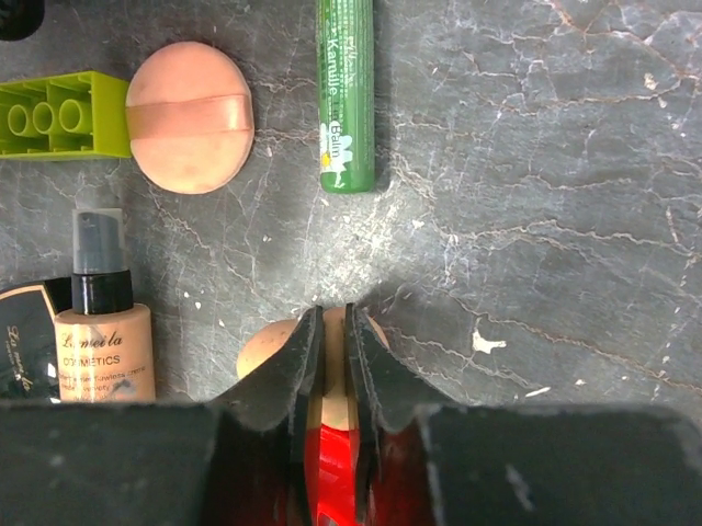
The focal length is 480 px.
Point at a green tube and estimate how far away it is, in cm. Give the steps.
Pixel: (347, 92)
Edge pixels: (318, 96), (374, 96)
Apparent span = 374 - 318 = 56 px
Physical span ≈ 1.8 cm
Distance from the camera = focal length · physical span / apparent span = 480 · 1.8 / 56 = 15.4 cm
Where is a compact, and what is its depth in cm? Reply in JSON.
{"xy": [13, 330], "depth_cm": 22.1}
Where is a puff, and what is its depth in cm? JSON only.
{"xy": [189, 115], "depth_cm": 18.0}
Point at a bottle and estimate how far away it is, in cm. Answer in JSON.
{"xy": [101, 330], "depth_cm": 18.5}
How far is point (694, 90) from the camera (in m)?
0.13
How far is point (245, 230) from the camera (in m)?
0.19
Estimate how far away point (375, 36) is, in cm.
16.3
